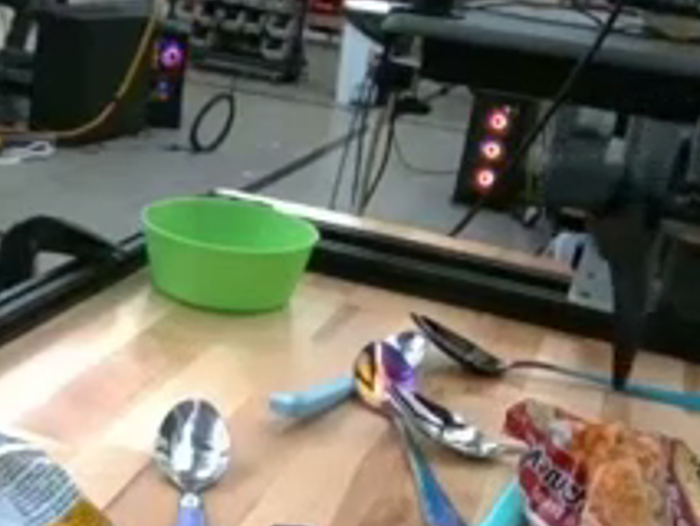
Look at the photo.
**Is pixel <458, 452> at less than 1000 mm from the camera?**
Yes.

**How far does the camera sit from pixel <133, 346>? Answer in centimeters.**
61

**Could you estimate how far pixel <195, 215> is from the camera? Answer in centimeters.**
77

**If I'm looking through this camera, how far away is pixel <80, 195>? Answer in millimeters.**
3763

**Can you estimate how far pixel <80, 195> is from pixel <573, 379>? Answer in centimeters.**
328

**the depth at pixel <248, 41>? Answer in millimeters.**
5099

